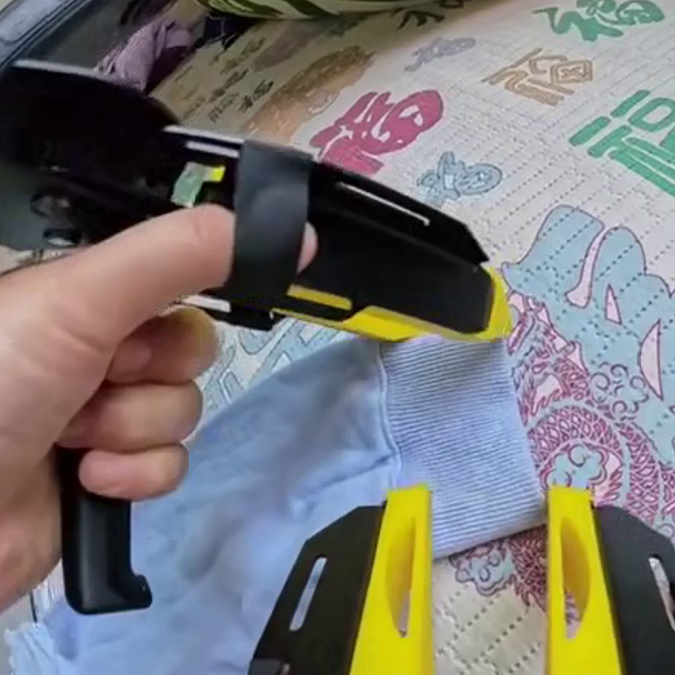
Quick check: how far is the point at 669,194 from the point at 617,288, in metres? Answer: 0.097m.
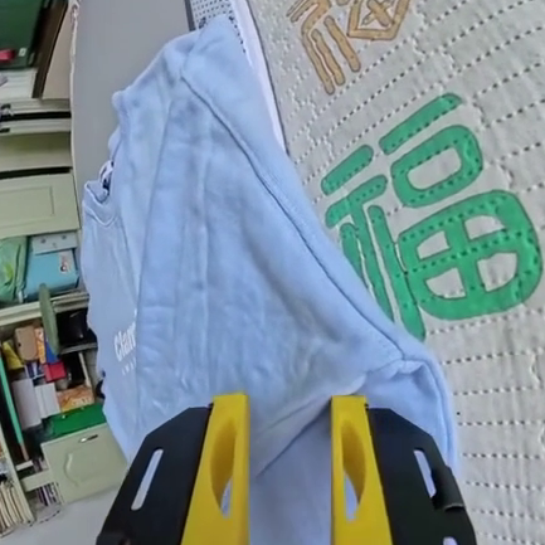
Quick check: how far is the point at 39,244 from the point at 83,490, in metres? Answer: 1.950m.
